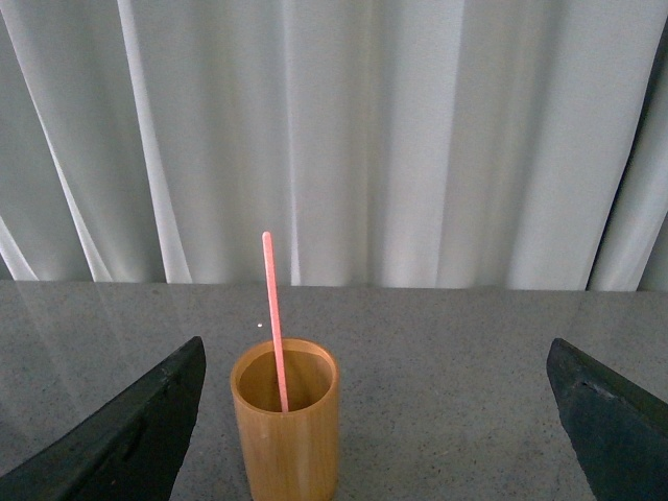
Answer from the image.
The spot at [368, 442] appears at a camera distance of 40.5 cm.
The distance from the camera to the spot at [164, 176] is 55.4 cm.
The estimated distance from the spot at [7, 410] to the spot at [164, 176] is 32.1 cm.
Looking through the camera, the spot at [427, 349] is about 52.0 cm away.
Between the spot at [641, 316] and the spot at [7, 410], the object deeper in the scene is the spot at [641, 316].
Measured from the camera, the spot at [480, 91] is 49.5 cm away.
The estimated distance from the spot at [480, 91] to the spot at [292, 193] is 26.7 cm.
